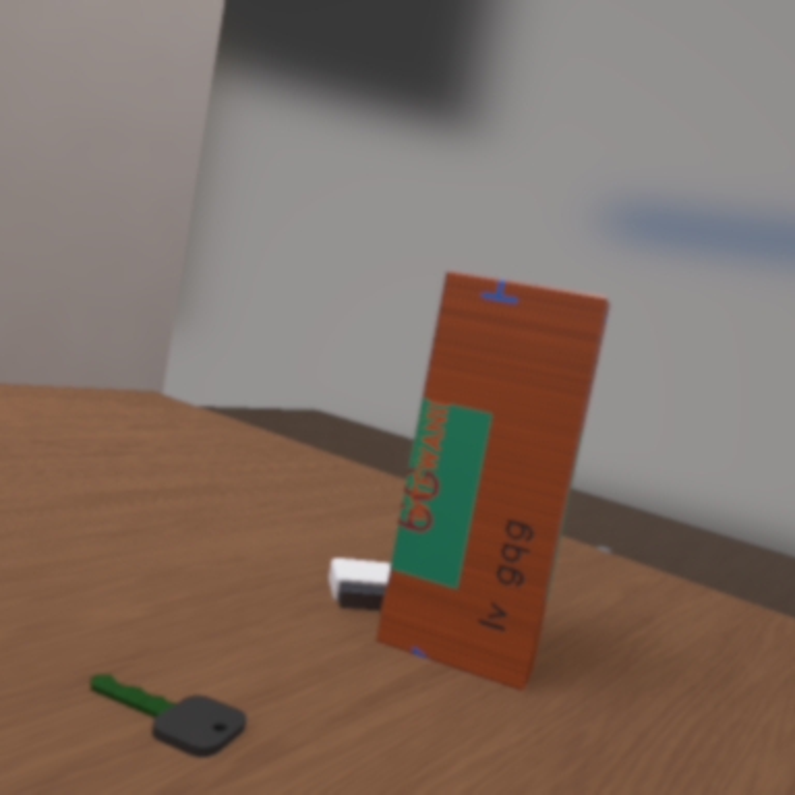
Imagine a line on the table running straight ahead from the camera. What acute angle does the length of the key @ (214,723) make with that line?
69 degrees

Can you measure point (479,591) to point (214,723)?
10.0 cm

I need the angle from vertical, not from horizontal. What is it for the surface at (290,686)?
90 degrees

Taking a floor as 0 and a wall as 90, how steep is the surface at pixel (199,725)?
0 degrees

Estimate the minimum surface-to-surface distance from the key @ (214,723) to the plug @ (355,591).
8.6 cm

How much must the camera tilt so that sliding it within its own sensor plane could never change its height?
84 degrees

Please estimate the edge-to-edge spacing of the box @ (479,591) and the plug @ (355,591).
0.7 cm

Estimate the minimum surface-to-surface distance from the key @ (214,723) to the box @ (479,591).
7.3 cm

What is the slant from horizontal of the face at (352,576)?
5 degrees

